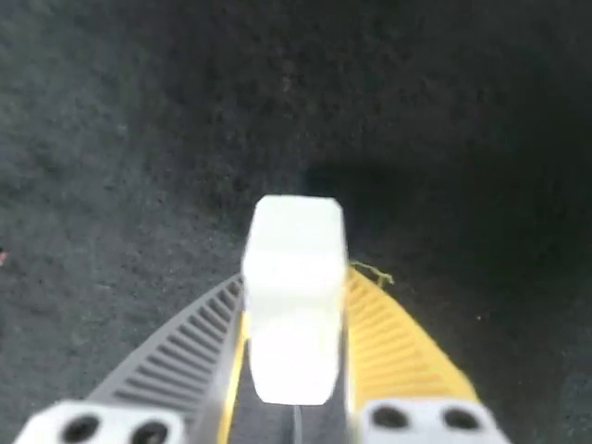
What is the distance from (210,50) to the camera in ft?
0.367

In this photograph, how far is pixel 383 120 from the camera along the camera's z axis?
11.9cm

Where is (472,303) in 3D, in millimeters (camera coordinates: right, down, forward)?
(63, 29, 143)

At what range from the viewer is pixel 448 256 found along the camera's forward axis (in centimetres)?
13.6

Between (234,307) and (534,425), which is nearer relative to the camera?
(234,307)

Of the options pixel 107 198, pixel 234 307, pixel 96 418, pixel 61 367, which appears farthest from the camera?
pixel 61 367

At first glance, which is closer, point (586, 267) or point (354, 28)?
point (354, 28)

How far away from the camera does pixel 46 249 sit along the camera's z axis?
5.40 inches

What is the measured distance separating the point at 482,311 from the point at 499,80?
0.249 ft

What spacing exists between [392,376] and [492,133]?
0.245 ft

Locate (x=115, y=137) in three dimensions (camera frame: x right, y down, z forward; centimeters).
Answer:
(-4.9, -2.3, 12.2)

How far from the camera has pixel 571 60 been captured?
0.111 meters

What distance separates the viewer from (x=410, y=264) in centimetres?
13.7

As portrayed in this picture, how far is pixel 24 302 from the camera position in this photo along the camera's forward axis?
0.146m

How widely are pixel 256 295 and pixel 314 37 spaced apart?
0.068 meters

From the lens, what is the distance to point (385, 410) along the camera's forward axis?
0.249 feet

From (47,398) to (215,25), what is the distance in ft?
0.499

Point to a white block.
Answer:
(295, 296)
